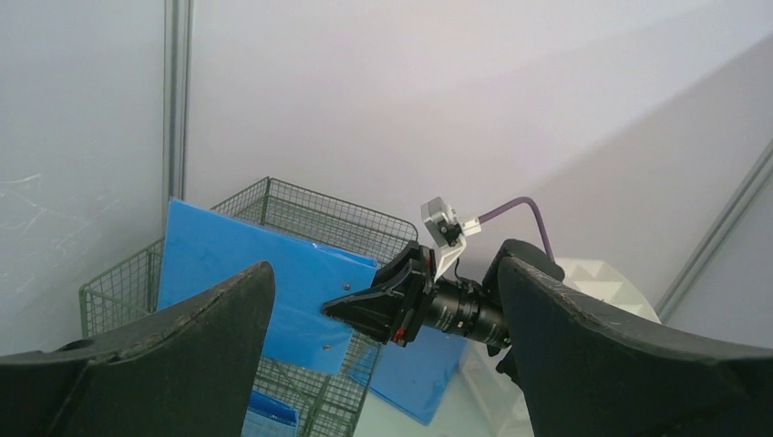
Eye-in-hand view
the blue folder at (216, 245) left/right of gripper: Left
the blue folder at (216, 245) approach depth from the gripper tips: 6 inches
